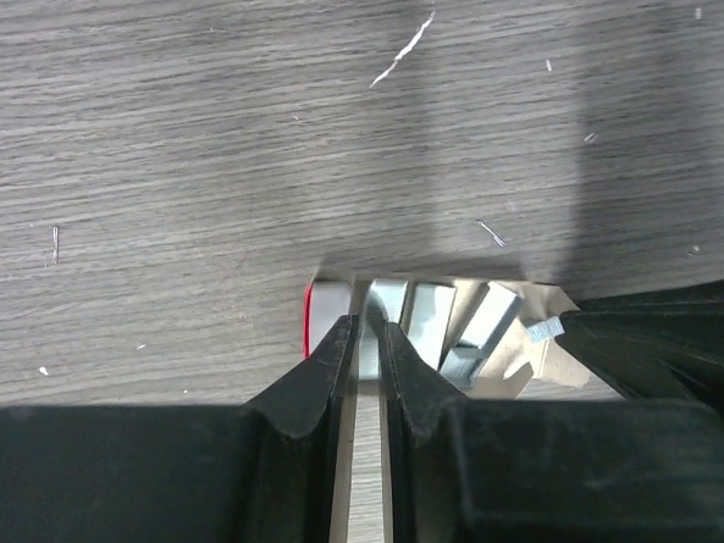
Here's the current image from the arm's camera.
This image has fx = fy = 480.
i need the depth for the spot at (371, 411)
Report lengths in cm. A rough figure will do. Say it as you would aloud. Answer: seventeen centimetres
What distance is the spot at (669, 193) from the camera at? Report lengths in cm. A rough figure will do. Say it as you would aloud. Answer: fifteen centimetres
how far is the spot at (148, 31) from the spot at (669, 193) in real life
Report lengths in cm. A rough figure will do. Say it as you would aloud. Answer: sixteen centimetres
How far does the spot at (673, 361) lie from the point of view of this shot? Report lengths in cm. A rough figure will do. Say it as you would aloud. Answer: eleven centimetres
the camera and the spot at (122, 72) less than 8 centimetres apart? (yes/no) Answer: no
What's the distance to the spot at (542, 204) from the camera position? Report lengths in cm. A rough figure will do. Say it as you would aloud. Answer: fifteen centimetres
